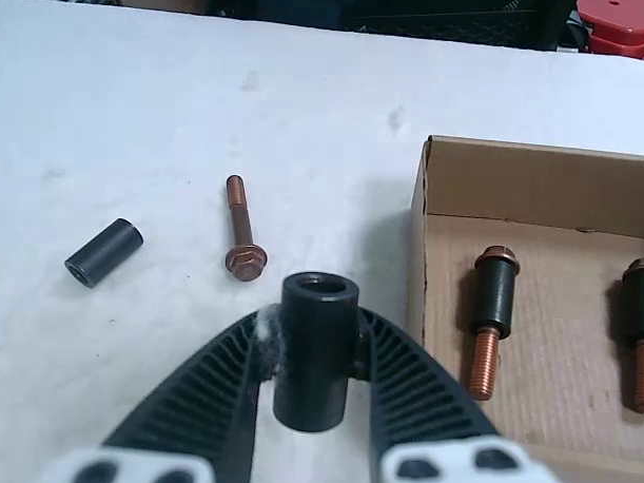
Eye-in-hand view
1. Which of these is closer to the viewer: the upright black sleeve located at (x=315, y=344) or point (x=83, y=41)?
The upright black sleeve located at (x=315, y=344), I think.
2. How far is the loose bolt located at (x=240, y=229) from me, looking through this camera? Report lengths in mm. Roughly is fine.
The depth is 256 millimetres.
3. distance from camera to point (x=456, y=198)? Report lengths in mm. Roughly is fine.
Looks like 254 millimetres.
